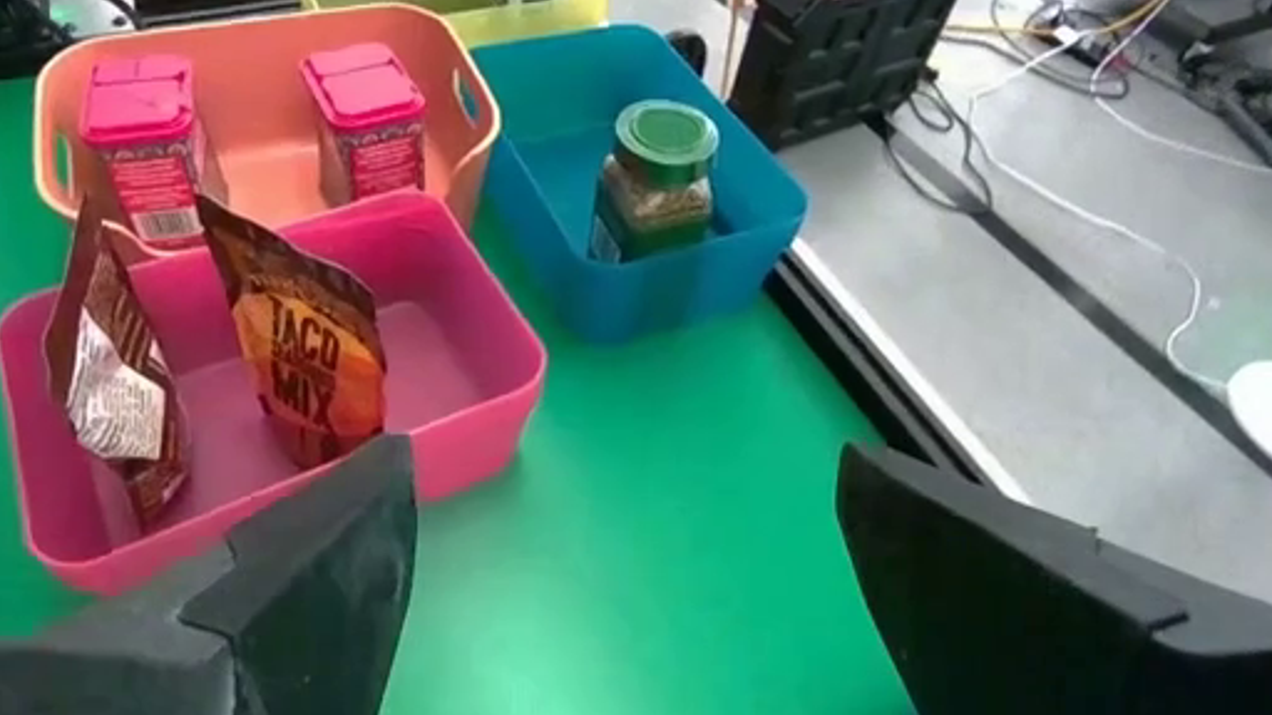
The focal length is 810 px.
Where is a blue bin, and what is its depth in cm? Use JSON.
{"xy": [644, 304], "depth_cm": 39.0}
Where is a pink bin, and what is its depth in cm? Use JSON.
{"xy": [458, 371], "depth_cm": 38.9}
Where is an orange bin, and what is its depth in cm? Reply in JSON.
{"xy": [264, 93], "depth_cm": 46.1}
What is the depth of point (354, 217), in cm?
36.4
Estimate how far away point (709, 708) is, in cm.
30.0
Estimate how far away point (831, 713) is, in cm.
30.3
